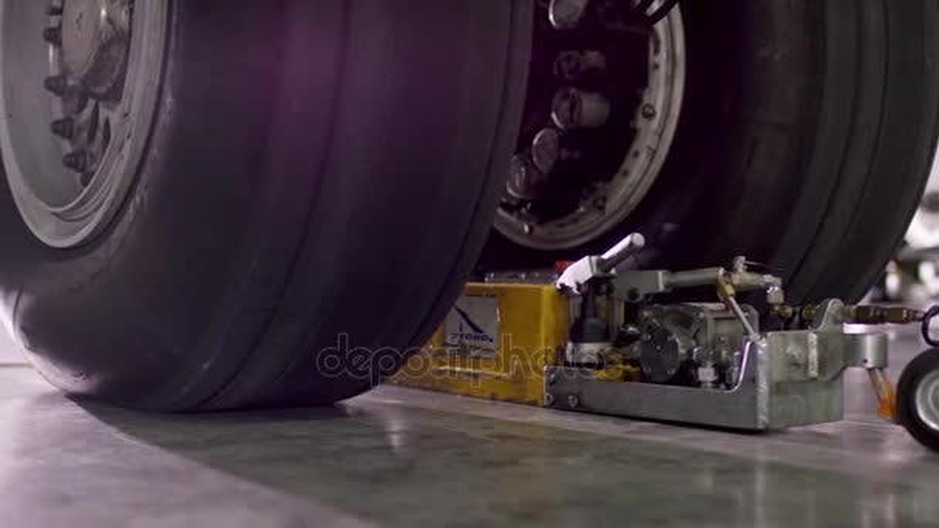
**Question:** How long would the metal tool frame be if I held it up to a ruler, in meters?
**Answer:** 0.4

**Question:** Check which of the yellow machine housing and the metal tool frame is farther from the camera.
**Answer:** yellow machine housing

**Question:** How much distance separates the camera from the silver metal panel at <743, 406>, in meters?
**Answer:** 1.9

